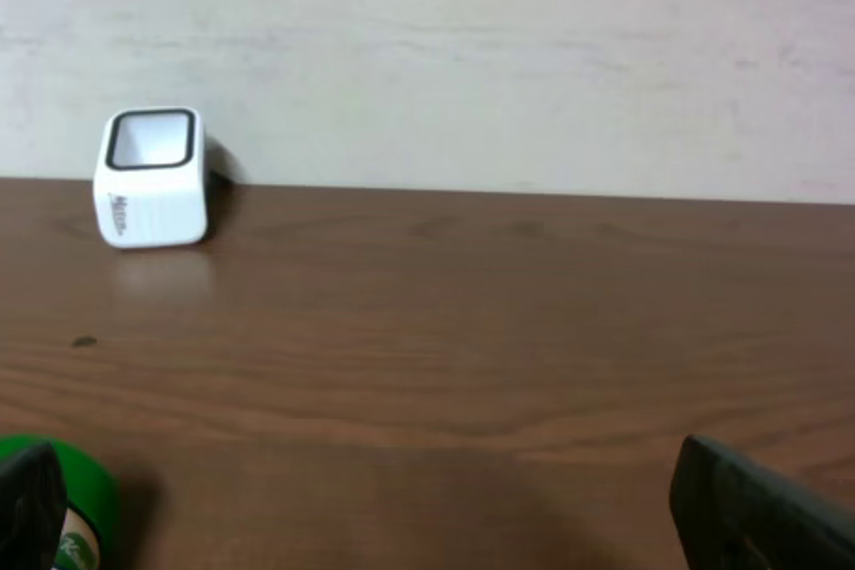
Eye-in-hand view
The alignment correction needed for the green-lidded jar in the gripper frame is 11 cm to the left and 12 cm down.
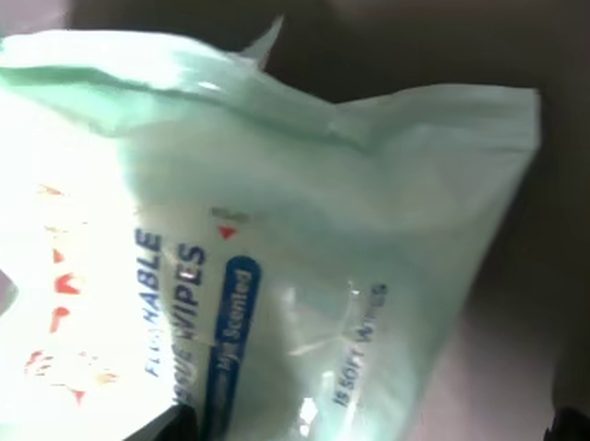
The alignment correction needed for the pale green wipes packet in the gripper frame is 3 cm to the left and 4 cm up.
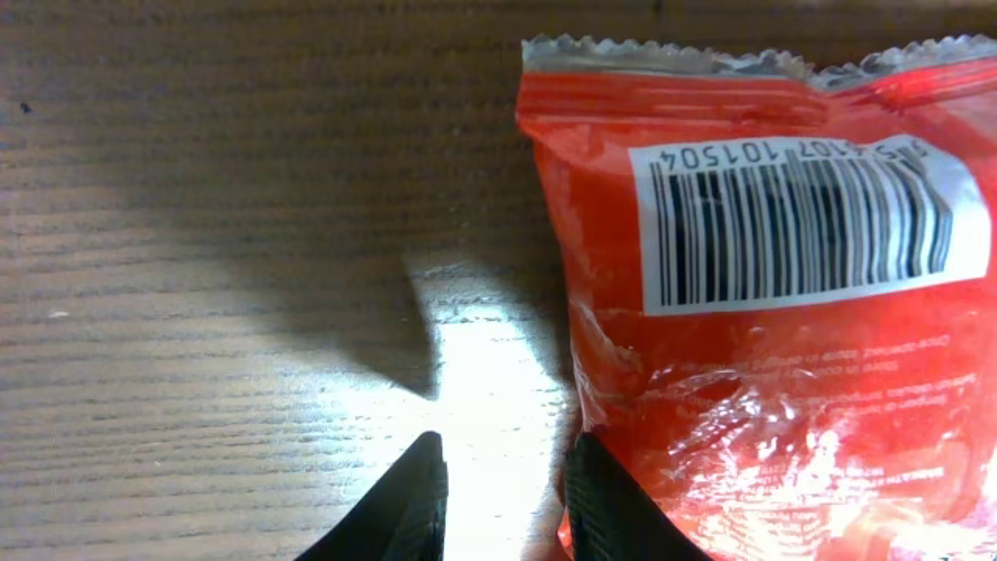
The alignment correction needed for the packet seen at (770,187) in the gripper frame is 4 cm to the right and 5 cm up.
